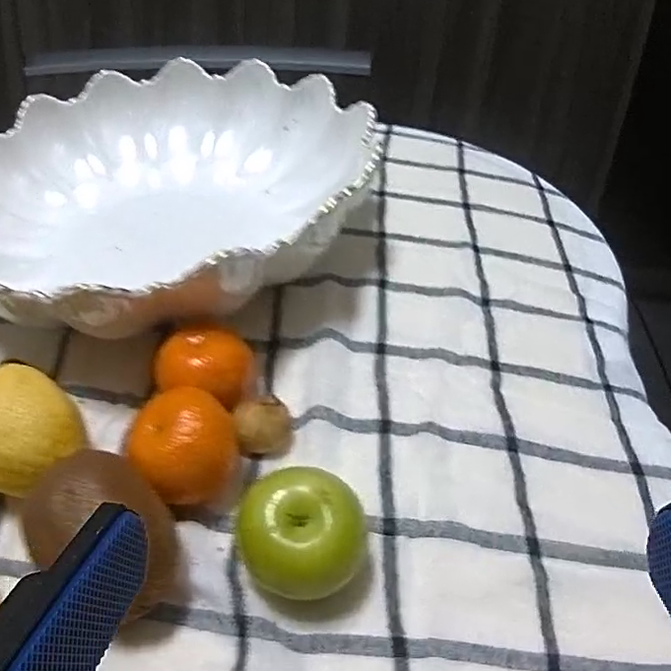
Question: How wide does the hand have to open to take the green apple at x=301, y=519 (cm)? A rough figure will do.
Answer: I'd put it at 5 centimetres.

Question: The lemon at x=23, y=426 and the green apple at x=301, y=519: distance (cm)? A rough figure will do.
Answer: Close to 12 centimetres.

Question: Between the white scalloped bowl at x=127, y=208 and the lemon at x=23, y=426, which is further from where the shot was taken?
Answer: The white scalloped bowl is deeper.

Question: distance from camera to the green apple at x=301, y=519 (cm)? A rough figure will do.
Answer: The camera is 20 centimetres from the green apple at x=301, y=519.

